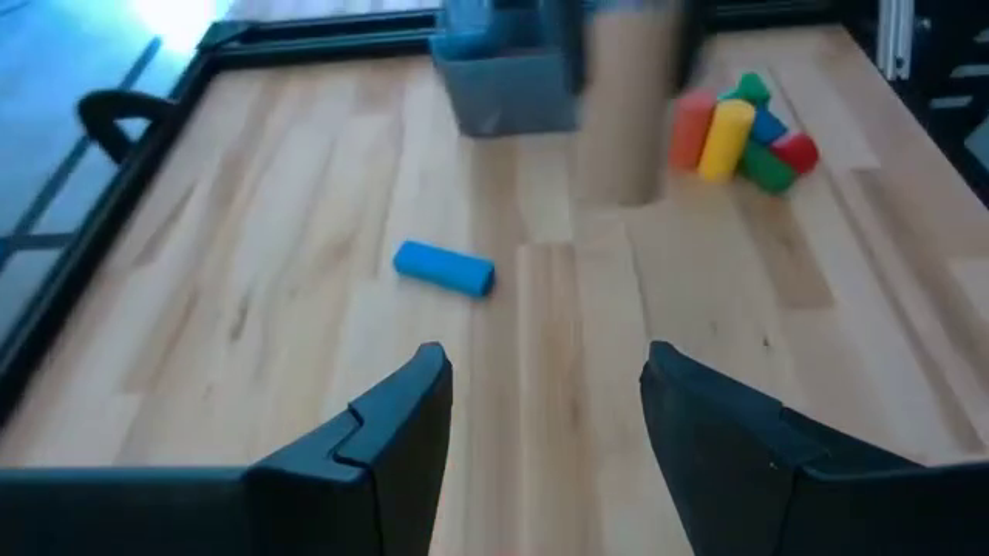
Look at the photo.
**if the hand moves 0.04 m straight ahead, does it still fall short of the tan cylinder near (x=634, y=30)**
yes

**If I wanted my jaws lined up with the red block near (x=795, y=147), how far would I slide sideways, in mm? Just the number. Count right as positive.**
+234

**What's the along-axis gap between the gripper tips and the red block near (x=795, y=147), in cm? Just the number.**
33.0

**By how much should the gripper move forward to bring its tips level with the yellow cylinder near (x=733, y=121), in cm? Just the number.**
30.6

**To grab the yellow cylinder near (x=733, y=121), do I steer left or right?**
right

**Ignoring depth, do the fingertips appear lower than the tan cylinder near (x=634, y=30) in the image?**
yes

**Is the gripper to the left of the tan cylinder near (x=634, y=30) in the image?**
yes

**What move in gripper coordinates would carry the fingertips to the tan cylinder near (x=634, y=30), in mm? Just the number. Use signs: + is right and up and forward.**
[+31, +76, +72]

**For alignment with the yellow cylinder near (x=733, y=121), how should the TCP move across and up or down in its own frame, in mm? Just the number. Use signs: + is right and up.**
[+169, +42]

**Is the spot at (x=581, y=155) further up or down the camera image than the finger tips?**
up

